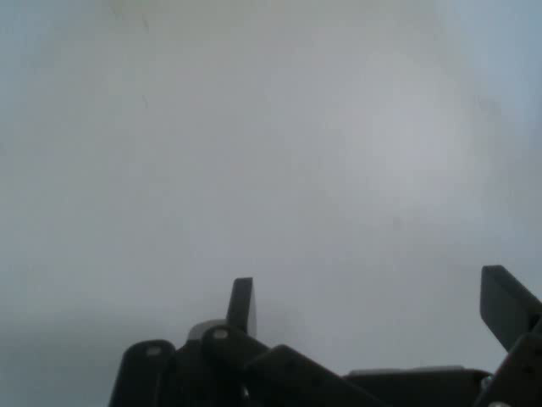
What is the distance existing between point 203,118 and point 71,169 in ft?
0.307

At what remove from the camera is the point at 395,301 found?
357mm

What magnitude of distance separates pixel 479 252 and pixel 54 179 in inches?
11.62

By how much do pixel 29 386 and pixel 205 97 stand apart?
22.1 centimetres

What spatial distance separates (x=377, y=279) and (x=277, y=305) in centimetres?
7.2

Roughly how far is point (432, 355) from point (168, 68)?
0.880 ft

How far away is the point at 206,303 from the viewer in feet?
1.135

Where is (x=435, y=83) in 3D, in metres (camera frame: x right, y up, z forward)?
(0.116, 0.085, 0.366)

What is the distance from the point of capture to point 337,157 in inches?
14.10

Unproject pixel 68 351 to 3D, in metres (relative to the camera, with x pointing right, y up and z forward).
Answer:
(-0.133, -0.097, 0.337)

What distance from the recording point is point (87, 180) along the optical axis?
0.343m

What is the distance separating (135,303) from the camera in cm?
34.2

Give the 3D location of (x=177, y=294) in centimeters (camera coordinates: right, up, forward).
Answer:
(-6.3, -6.2, 34.5)

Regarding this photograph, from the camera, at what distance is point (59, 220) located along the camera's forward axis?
0.340 metres

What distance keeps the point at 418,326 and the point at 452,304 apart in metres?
0.029

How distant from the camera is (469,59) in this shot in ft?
1.212

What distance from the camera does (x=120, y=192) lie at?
34.4 centimetres

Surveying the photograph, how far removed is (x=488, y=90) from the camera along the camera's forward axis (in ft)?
1.212
